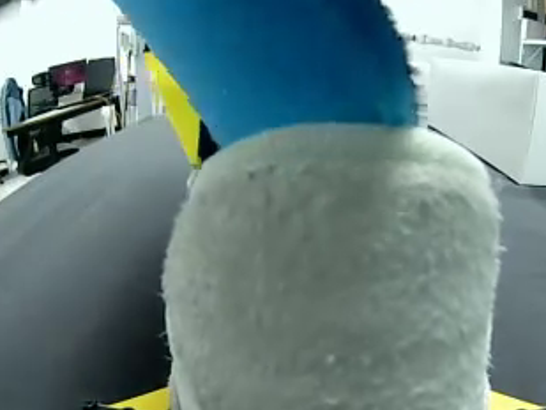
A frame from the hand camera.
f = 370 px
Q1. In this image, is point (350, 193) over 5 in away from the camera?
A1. No

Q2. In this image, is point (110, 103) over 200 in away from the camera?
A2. No

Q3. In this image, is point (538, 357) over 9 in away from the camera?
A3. No

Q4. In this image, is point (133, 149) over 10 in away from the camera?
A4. Yes

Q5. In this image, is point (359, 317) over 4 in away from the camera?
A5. No

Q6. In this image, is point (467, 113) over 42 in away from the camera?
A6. No

